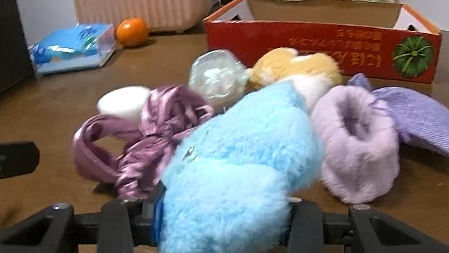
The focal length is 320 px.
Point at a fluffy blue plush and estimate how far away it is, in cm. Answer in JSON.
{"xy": [230, 179], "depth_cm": 9.9}
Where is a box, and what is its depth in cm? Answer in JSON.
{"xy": [375, 39], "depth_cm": 36.1}
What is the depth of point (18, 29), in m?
0.497
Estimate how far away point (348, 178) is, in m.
0.200
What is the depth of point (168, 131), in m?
0.250
